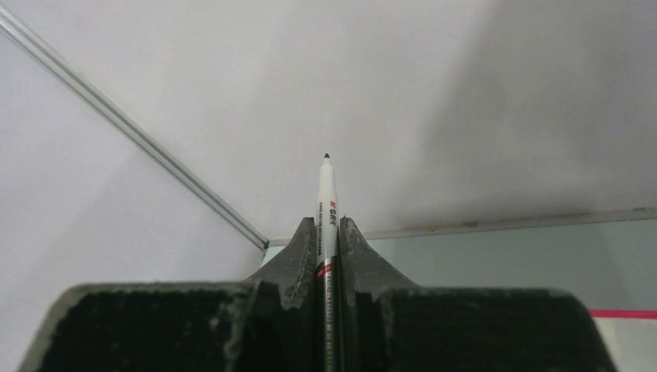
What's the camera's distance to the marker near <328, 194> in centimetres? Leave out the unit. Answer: 14.5
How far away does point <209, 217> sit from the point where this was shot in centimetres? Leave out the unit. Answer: 94.7
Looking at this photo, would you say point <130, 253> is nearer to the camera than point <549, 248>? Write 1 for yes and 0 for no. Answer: 0
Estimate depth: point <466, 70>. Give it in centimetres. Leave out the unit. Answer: 46.1
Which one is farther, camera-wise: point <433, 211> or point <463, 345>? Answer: point <433, 211>
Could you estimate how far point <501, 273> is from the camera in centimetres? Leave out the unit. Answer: 59.7
